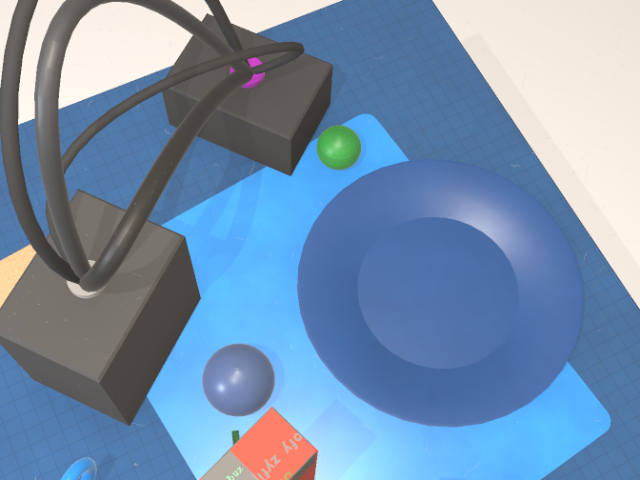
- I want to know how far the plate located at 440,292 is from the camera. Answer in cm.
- 78.8cm
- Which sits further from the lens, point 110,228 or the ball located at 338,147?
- the ball located at 338,147
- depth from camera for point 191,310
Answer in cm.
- 77.1cm
